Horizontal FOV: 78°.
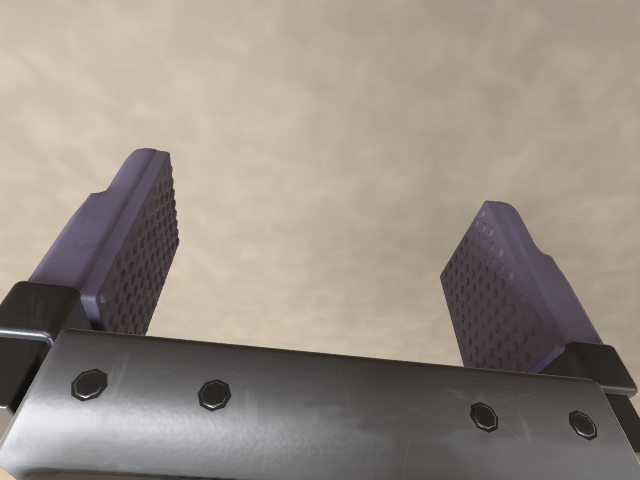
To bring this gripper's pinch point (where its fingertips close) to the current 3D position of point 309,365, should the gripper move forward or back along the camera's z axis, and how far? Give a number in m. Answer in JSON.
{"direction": "back", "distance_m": 0.066}

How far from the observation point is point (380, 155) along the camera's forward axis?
498 millimetres

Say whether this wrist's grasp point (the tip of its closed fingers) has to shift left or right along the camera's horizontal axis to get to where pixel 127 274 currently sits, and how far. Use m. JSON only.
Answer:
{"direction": "left", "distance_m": 0.044}

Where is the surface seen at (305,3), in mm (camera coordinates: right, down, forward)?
(-14, -226, 380)

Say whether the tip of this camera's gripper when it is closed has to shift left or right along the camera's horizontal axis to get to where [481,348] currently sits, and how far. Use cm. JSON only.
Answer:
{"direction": "right", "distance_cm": 4.5}

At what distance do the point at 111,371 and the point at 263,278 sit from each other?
2.011 feet

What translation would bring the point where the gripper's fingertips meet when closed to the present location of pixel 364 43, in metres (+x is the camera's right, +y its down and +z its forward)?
(0.044, -0.195, 0.274)

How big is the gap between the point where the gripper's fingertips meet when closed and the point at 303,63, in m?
0.341

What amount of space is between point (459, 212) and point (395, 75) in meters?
0.225

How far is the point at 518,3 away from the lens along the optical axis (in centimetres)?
37.9

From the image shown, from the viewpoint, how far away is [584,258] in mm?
628

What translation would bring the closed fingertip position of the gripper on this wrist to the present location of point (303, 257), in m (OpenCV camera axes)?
(-0.027, 0.034, 0.499)

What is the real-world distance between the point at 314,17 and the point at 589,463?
41.5cm

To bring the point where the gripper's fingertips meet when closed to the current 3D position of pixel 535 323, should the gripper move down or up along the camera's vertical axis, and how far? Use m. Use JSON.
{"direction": "down", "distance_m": 0.026}

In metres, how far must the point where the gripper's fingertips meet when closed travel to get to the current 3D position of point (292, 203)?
0.426

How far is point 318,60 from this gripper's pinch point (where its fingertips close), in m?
0.340

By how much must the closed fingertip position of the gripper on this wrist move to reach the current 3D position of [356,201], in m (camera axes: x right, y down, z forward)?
(0.049, -0.047, 0.419)

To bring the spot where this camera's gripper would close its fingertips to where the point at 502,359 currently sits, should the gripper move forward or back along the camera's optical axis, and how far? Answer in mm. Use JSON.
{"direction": "back", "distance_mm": 27}

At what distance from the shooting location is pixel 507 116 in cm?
46.0

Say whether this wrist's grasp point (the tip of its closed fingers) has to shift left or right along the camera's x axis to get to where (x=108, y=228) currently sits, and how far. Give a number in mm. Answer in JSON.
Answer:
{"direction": "left", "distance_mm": 48}
